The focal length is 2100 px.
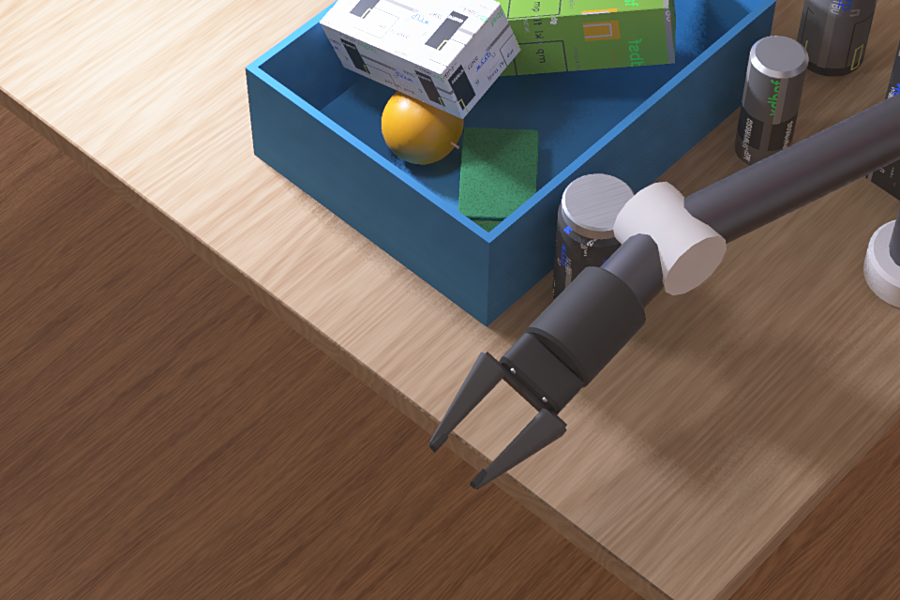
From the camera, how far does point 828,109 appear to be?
6.719 ft

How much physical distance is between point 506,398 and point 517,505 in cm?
86.0

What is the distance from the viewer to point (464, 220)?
5.920 ft

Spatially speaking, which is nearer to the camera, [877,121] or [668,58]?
[877,121]

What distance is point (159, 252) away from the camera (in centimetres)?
292.6

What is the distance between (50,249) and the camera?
292.8cm

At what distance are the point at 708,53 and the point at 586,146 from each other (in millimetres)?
158

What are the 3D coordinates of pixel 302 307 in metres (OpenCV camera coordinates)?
(-0.133, 0.007, 1.897)

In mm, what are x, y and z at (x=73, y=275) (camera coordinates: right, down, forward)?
(-519, -34, 2901)

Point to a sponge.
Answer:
(497, 173)

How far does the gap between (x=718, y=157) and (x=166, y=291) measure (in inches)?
43.11

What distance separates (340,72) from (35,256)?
3.350 ft

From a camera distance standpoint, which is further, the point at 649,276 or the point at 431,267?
the point at 431,267

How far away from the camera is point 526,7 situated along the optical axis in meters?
1.974

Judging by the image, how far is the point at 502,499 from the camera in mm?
2685

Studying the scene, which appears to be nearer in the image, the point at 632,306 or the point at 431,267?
the point at 632,306

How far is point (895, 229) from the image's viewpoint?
1.869 meters

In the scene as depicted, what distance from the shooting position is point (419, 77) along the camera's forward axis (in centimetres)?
188.6
